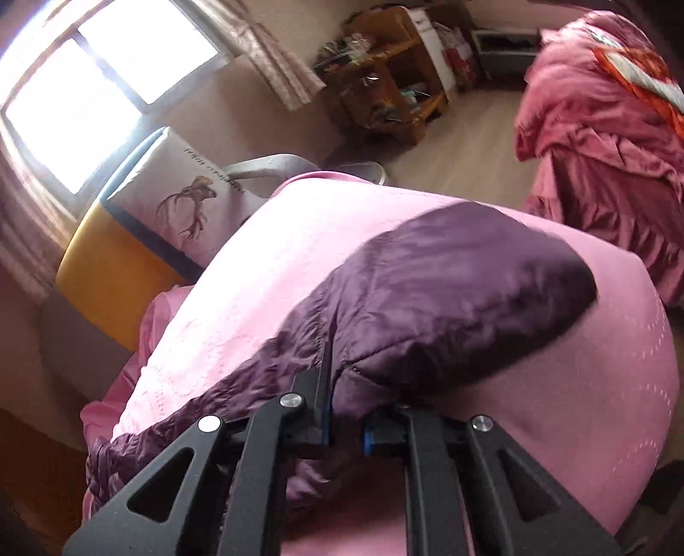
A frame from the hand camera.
Prompt: Can you estimate how far point (458, 138) is from point (414, 104) in cm? A rough figure will do. Just the number.
Response: 42

Prompt: From where the camera stands, is point (230, 229) or point (233, 71) closer?
Response: point (230, 229)

Prompt: Between point (458, 138) and point (216, 319), what's closest to the camera?
Response: point (216, 319)

Prompt: Would you say point (414, 104) lies more than 300 cm from where the camera is?
Response: No

